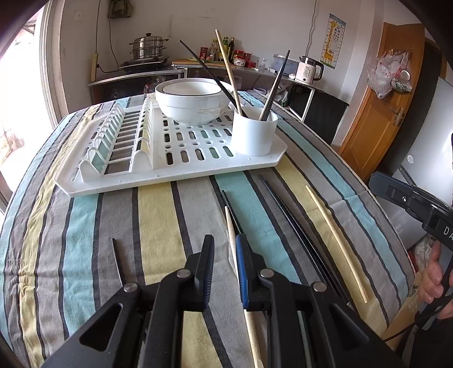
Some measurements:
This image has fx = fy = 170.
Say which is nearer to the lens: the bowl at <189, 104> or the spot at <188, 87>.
the bowl at <189, 104>

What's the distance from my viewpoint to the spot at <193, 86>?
approx. 32.6 centimetres

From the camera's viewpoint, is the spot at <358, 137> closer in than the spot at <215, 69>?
no

